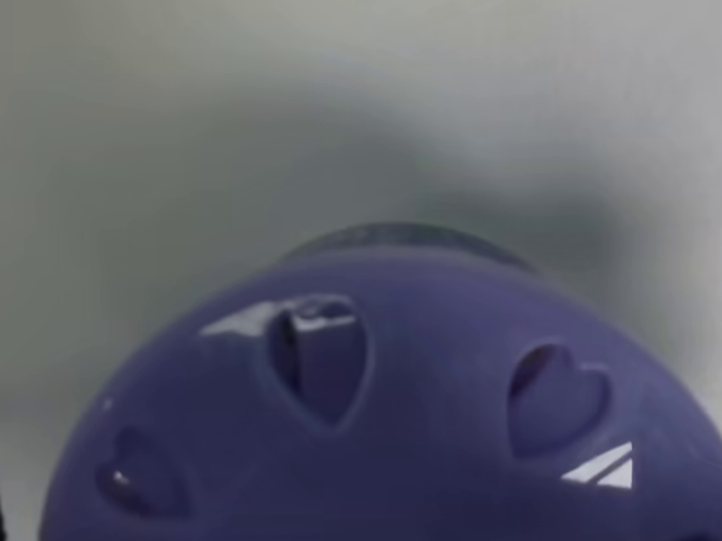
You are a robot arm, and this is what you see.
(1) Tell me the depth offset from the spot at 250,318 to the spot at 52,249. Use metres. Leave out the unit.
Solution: 0.058
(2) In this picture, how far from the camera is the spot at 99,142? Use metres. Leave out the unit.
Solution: 0.135
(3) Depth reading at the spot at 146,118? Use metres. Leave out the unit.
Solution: 0.134
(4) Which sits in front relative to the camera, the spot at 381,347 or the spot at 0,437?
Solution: spot at 381,347
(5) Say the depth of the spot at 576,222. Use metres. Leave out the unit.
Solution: 0.134
